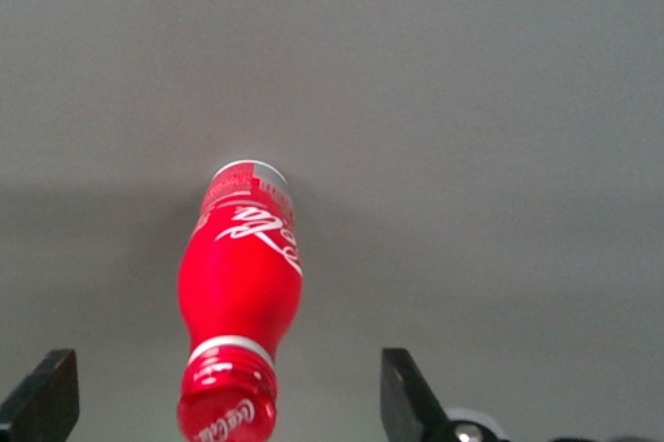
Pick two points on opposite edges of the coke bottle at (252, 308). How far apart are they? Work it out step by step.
True size ≈ 4.2 cm
Edges: (180, 308), (296, 309)
Size in pixels = sqrt((296 - 180)^2 + (309 - 308)^2) = 116 px
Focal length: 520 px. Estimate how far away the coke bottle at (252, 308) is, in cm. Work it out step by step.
Depth = focal length * true size / size in pixels = 520 * 4.2 / 116 = 18.8 cm
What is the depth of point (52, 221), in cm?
32.5
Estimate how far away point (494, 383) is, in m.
0.366
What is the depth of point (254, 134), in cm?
31.1
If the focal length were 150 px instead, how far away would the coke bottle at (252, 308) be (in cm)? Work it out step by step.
Depth = focal length * true size / size in pixels = 150 * 4.2 / 116 = 5.4 cm
